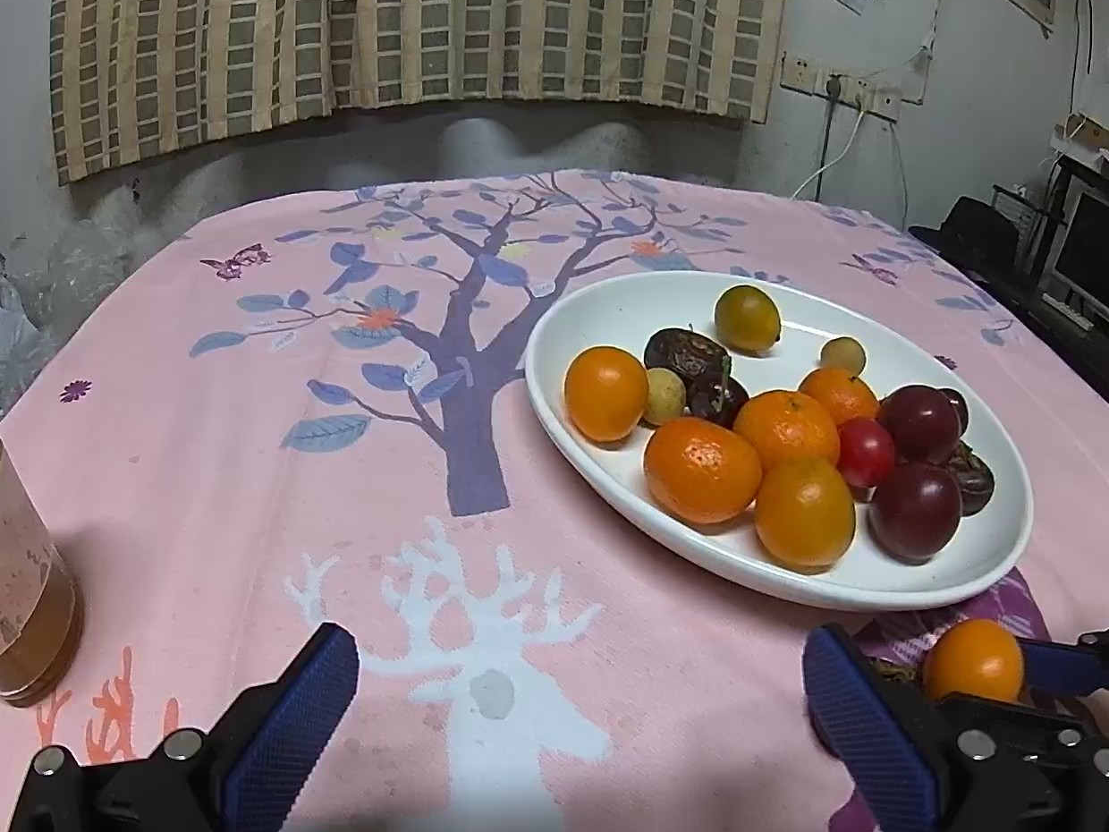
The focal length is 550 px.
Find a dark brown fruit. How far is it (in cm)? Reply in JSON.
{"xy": [678, 350], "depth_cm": 25.3}
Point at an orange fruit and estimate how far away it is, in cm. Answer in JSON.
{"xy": [703, 471], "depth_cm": 18.2}
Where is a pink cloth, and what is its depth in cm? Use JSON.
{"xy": [574, 794], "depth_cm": 13.4}
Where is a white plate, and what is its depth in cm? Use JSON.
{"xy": [623, 309], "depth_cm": 30.6}
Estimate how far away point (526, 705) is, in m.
0.154
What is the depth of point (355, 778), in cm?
12.9
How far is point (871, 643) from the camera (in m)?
0.173
